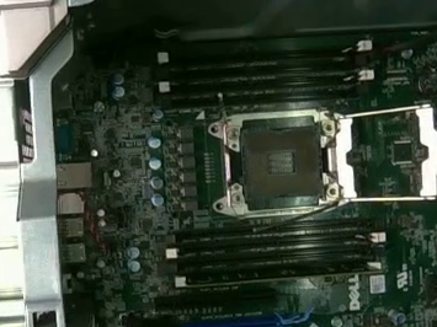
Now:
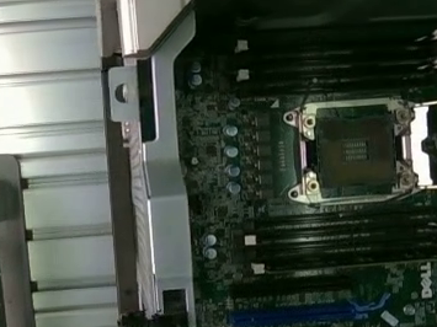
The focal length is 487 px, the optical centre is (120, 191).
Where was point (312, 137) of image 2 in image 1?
[237, 148]
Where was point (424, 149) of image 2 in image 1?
[348, 161]
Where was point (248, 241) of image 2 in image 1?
[169, 254]
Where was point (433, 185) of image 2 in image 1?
[358, 197]
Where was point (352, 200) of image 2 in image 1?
[279, 213]
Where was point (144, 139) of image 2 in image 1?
[22, 160]
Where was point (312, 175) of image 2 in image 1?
[237, 187]
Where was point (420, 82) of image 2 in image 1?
[346, 94]
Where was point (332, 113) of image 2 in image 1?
[259, 125]
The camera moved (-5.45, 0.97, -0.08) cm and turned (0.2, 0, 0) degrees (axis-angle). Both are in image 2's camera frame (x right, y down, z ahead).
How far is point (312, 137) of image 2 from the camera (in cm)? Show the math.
Match in image 1: (237, 148)
Lens distortion: small
Corrected for the turn = (237, 148) rotated by (-0.2, 0, 0) degrees = (237, 150)
Disparity in x = 237 − 312 = -75 px
Pixels from centre = 237 − 120 = 117 px
Depth = (focal length × move right − pixels from centre × move ahead) ÷ disparity = (487 × (-5.45) − 117 × (-0.08)) ÷ (-75) = (-2654.15 − (-9.36)) ÷ (-75) = -2644.79 ÷ (-75) = 35.3 cm
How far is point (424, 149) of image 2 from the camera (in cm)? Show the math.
Match in image 1: (348, 161)
Lens distortion: small
Corrected for the turn = (348, 161) rotated by (-0.2, 0, 0) degrees = (348, 163)
Disparity in x = 348 − 424 = -76 px
Pixels from centre = 348 − 120 = 228 px
Depth = (focal length × move right − pixels from centre × move ahead) ÷ disparity = (487 × (-5.45) − 228 × (-0.08)) ÷ (-76) = (-2654.15 − (-18.24)) ÷ (-76) = -2635.91 ÷ (-76) = 34.7 cm
